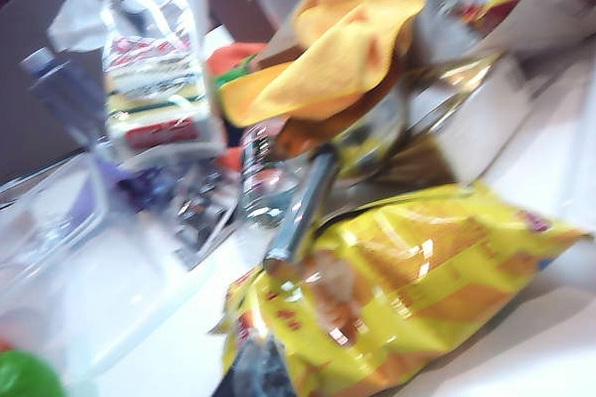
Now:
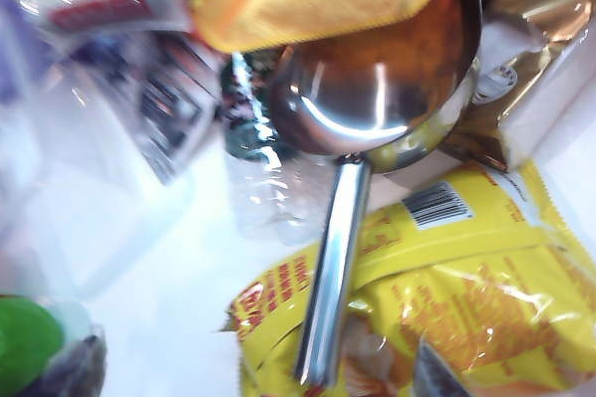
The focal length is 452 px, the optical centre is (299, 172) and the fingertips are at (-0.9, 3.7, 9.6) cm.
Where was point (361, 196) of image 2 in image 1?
[328, 173]
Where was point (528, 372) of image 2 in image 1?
[473, 272]
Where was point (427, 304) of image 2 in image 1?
[379, 232]
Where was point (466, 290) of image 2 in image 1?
[408, 216]
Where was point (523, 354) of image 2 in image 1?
[462, 252]
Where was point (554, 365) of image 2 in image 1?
[495, 262]
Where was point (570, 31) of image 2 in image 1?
[477, 77]
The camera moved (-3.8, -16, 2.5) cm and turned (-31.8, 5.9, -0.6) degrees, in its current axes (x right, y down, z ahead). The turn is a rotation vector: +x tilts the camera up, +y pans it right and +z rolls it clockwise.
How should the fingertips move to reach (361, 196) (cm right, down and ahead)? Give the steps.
Same point in image 1: (328, 173)
Lens distortion: small
Without the rotation = (328, 173) rotated by (31.8, -5.9, 0.6) degrees = (283, -107)
Disparity in y = -107 - 196 = -303 px
Pixels from centre = -107 - 172 = -279 px
Depth = (focal length · move down - pixels from centre · move ahead) / disparity = (452 · (-16) - (-279) · 2.5) / (-303) = (-7232 - (-697.5)) / (-303) = -6534.5 / (-303) = 21.6 cm
Right of the camera = (x - centre x) · depth / focal length = (361 - 299) · 21.6 / 452 = 3.0 cm
Down from the camera = (y - centre y) · depth / focal length = (196 - 172) · 21.6 / 452 = 1.1 cm
From the fingertips = (right, down, depth) - fingertips = (3.0, 1.1, 21.6) - (-0.9, 3.7, 9.6) = (3.9, -2.6, 12.0) cm
If I closed now, would that point be between the fingertips? no
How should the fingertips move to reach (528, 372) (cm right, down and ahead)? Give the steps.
Same point in image 1: (473, 272)
Lens distortion: small
Without the rotation = (473, 272) rotated by (31.8, -5.9, 0.6) degrees = (426, 16)
Disparity in y = 16 - 372 = -356 px
Pixels from centre = 16 - 172 = -156 px
Depth = (focal length · move down - pixels from centre · move ahead) / disparity = (452 · (-16) - (-156) · 2.5) / (-356) = (-7232 - (-390)) / (-356) = -6842 / (-356) = 19.2 cm
Right of the camera = (x - centre x) · depth / focal length = (528 - 299) · 19.2 / 452 = 9.7 cm
Down from the camera = (y - centre y) · depth / focal length = (372 - 172) · 19.2 / 452 = 8.5 cm
From the fingertips = (right, down, depth) - fingertips = (9.7, 8.5, 19.2) - (-0.9, 3.7, 9.6) = (10.6, 4.8, 9.6) cm
If I closed now, would that point be between the fingertips? no
